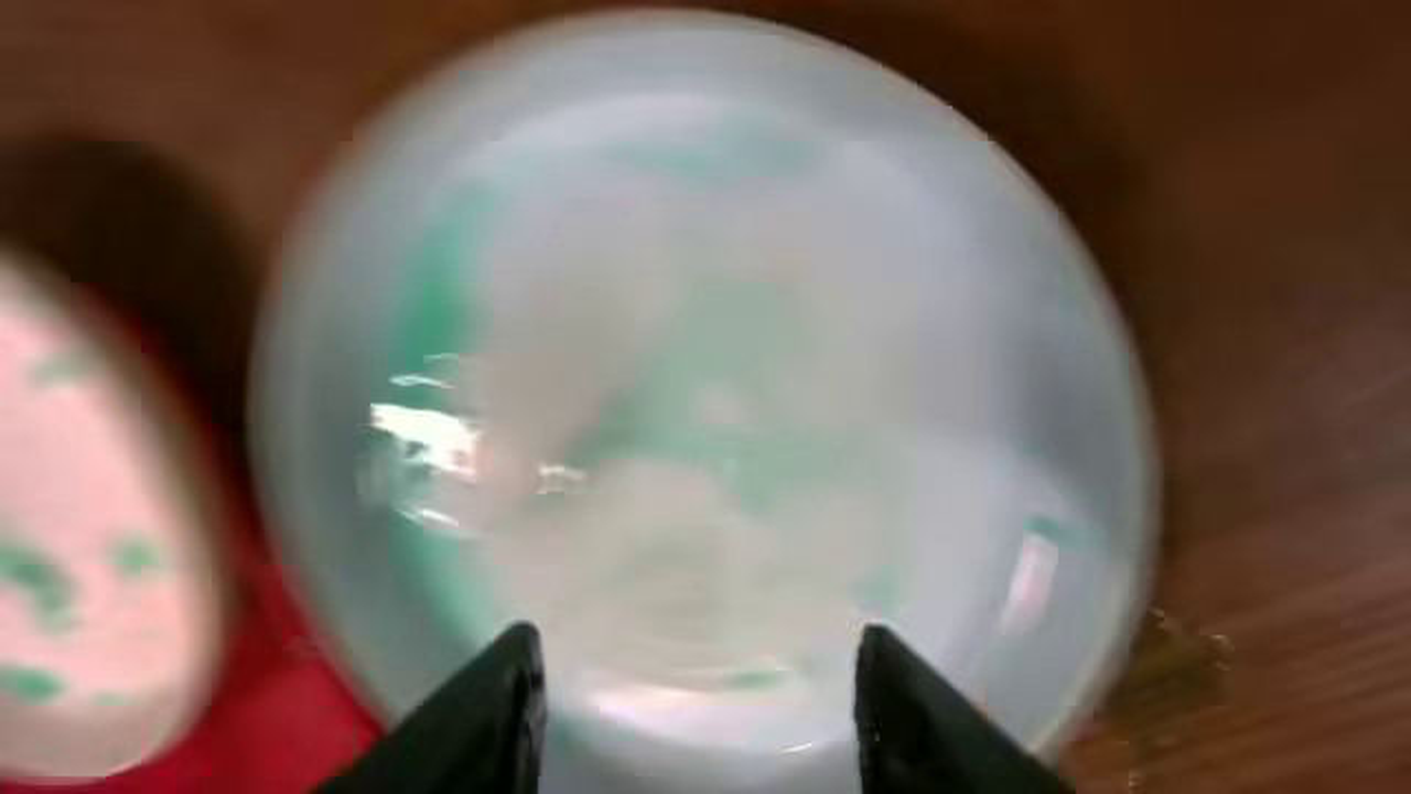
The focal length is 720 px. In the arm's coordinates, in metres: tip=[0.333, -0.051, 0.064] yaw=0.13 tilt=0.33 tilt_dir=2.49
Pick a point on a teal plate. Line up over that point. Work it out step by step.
Teal plate: at (706, 376)
Going straight down, the gripper lands at: (772, 493)
Error right in the image ~ -0.015 m
Error up in the image ~ 0.025 m
Image right, in the arm's axes = (cos(yaw), sin(yaw)) = (cos(0.13), sin(0.13)) = (0.992, 0.130)
Image up, in the arm's axes = (-sin(yaw), cos(yaw)) = (-0.130, 0.992)
Move = error right * image right + error up * image up = -0.015 * (0.992, 0.130) + 0.025 * (-0.130, 0.992) = (-0.018, 0.023) m
Target = tip + move = (0.333, -0.051) + (-0.018, 0.023) = (0.315, -0.028) m
Length of the move = sqrt((-0.018)**2 + 0.023**2) = 0.029 m
Lined up before moving (within 0.02 m)? 0.029 >= 0.02, so no
